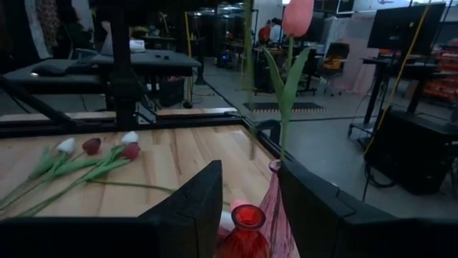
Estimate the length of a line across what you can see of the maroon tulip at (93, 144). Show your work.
Actual span ≈ 4.0 cm
Opposite edges: (85, 151), (100, 140)
Span in the image = √((100 − 85)² + (151 − 140)²) = 19 px
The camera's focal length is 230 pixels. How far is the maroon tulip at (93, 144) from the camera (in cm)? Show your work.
Distance from the camera = focal length × actual span ÷ span in the image = 230 × 4.0 ÷ 19 = 48.4 cm
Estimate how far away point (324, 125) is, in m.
3.132
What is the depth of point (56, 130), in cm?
59.8
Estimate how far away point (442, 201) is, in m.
1.759
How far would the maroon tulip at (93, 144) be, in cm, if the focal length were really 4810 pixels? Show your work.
Distance from the camera = focal length × actual span ÷ span in the image = 4810 × 4.0 ÷ 19 = 1012.6 cm
